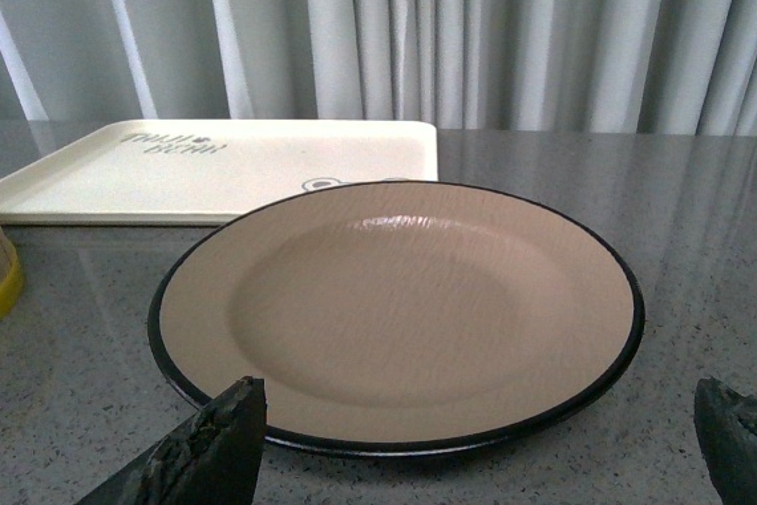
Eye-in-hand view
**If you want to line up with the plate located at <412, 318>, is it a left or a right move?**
Left.

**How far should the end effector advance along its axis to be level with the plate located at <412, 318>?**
15.4 cm.

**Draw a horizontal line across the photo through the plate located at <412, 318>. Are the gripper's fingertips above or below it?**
Below.

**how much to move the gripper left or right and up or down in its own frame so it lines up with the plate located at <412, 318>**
Left 1.5 cm, then down 8.9 cm.

